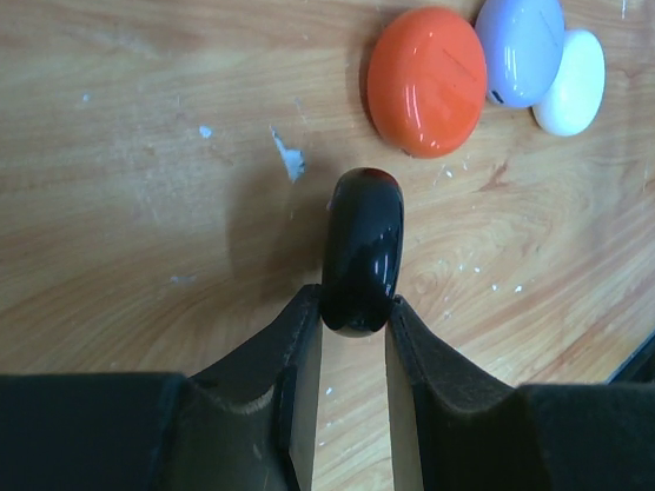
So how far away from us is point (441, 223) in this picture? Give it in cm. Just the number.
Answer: 19
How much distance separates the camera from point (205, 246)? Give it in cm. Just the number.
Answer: 13
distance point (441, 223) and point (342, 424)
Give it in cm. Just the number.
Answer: 9
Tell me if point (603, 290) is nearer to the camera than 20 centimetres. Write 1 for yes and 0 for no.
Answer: 0
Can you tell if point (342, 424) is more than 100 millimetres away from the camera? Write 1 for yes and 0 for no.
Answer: 1
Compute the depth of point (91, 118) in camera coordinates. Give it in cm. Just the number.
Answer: 11
